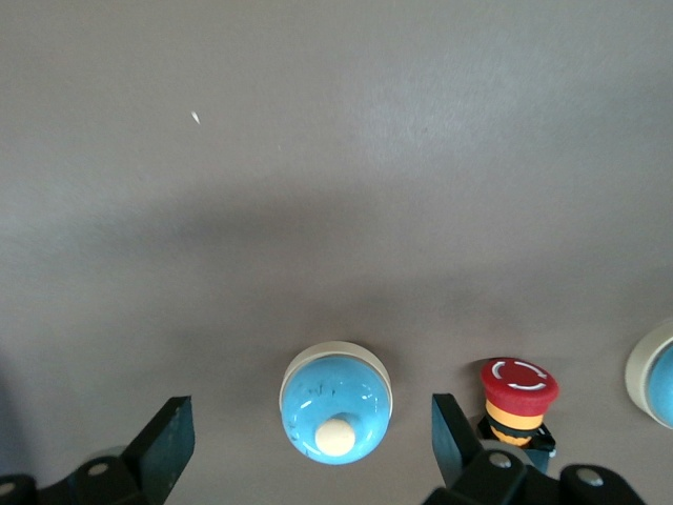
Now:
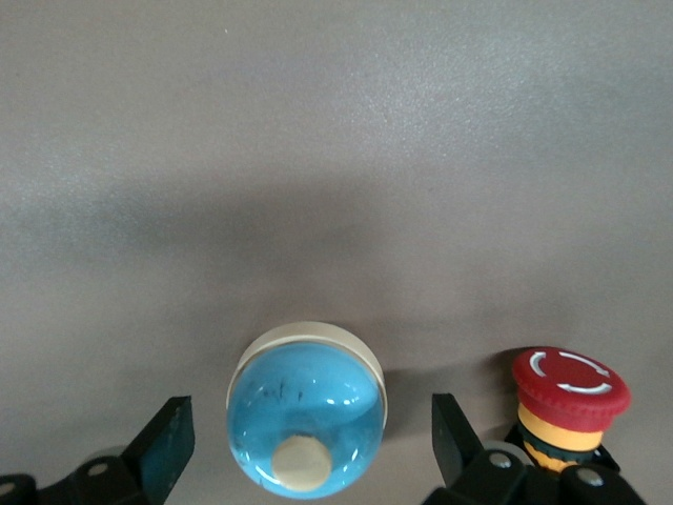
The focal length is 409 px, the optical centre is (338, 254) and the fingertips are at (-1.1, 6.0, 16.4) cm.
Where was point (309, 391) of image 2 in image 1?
[339, 390]
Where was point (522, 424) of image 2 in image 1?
[488, 413]
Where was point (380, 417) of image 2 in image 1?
[387, 407]
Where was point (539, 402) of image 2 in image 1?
[498, 397]
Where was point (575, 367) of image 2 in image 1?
[523, 372]
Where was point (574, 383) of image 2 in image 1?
[522, 383]
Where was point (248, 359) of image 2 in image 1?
[295, 367]
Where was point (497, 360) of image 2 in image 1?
[471, 368]
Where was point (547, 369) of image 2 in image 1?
[503, 374]
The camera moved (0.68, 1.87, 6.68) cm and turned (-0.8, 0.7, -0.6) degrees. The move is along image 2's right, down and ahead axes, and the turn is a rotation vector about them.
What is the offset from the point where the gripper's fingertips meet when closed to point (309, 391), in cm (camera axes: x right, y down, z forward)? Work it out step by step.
Match in image 1: (339, 390)
Lens distortion: small
Corrected for the turn = (339, 390) rotated by (0.8, -0.7, 0.6) degrees = (333, 384)
Parallax in x = 333 − 309 = 24 px
Pixels from centre = 333 − 338 = -5 px
Depth = (focal length × move right − pixels from centre × move ahead) / parallax = (409 × 0.68 − (-5) × 6.68) / 24 = (278.12 − (-33.4)) / 24 = 311.52 / 24 = 13.0 cm
Right of the camera = (x − centre x) × depth / focal length = (309 − 338) × 13.0 / 409 = -0.9 cm
Down from the camera = (y − centre y) × depth / focal length = (391 − 254) × 13.0 / 409 = 4.4 cm
From the fingertips = (right, down, depth) − fingertips = (-0.9, 4.4, 13.0) − (-1.1, 6.0, 16.4) = (0.2, -1.6, -3.4) cm
Between the fingers? no
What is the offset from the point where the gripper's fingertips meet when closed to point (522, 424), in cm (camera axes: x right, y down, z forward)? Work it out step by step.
Match in image 1: (488, 413)
Lens distortion: small
Corrected for the turn = (488, 413) rotated by (0.8, -0.7, 0.6) degrees = (480, 407)
Parallax in x = 480 − 522 = -42 px
Pixels from centre = 480 − 338 = 142 px
Depth = (focal length × move right − pixels from centre × move ahead) / parallax = (409 × 0.68 − 142 × 6.68) / (-42) = (278.12 − 948.56) / (-42) = -670.44 / (-42) = 16.0 cm
Right of the camera = (x − centre x) × depth / focal length = (522 − 338) × 16.0 / 409 = 7.2 cm
Down from the camera = (y − centre y) × depth / focal length = (424 − 254) × 16.0 / 409 = 6.7 cm
From the fingertips = (right, down, depth) − fingertips = (7.2, 6.7, 16.0) − (-1.1, 6.0, 16.4) = (8.3, 0.7, -0.4) cm
Between the fingers? no
